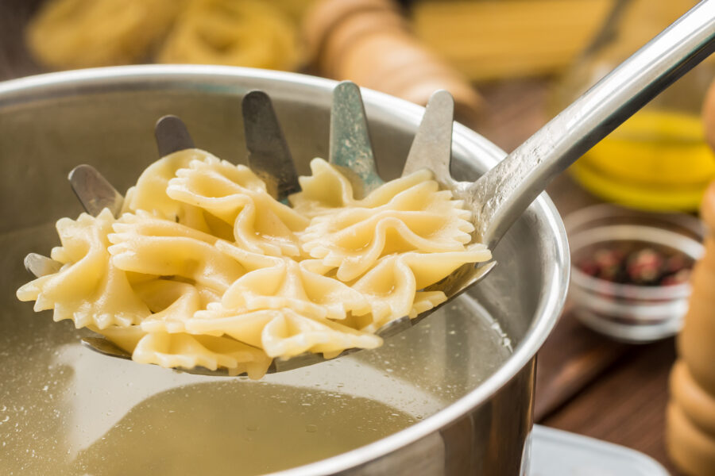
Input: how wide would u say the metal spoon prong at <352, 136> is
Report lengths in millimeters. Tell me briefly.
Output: 12 millimetres
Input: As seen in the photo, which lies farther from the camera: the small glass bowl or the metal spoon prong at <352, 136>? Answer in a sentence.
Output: The farther one is the small glass bowl.
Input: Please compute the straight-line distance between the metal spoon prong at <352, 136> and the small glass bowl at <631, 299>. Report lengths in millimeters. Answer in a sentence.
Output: I'd say 167 millimetres.
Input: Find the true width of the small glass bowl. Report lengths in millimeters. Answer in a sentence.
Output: I'd put it at 53 millimetres.
